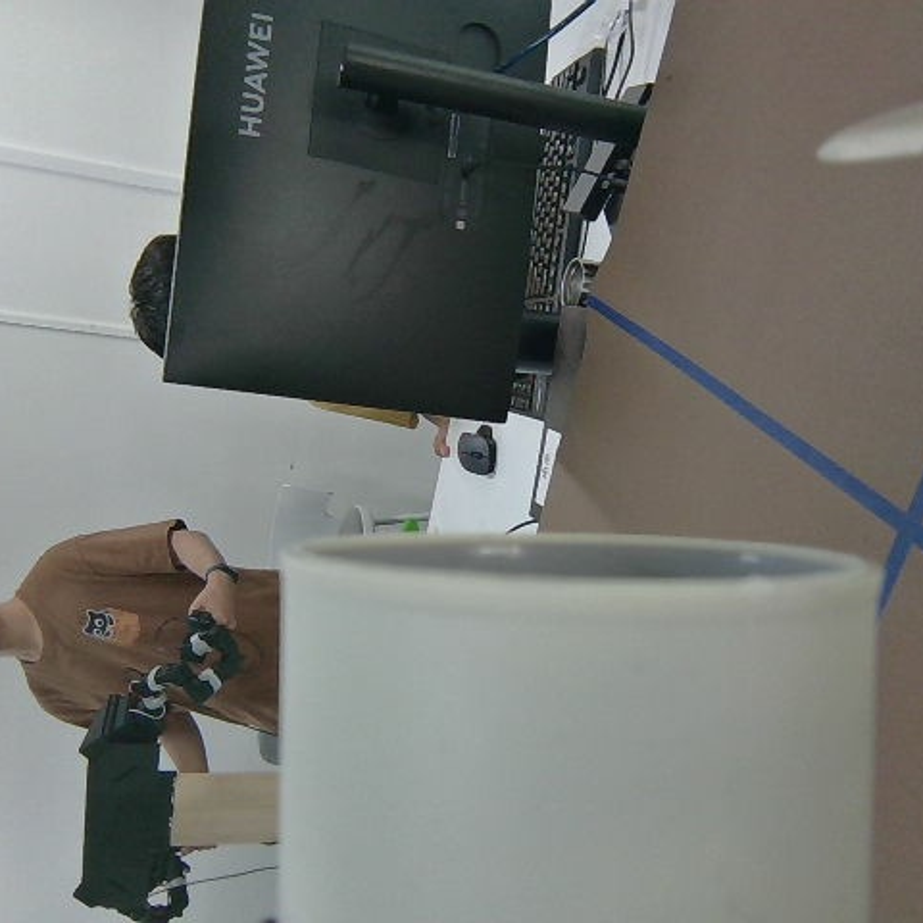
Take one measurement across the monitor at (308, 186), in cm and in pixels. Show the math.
Real size ≈ 31.4 cm
Endpoints: (186, 173), (532, 212)
Size in the image = √((532 − 186)² + (212 − 173)²) = 348 px
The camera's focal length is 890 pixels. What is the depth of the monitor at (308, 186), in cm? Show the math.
Depth = focal length × real size / size in the image = 890 × 31.4 / 348 = 80.3 cm
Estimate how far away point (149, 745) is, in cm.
156.3
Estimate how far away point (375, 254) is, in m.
0.799
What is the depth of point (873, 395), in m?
0.441
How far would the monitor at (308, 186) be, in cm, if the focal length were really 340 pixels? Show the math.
Depth = focal length × real size / size in the image = 340 × 31.4 / 348 = 30.7 cm
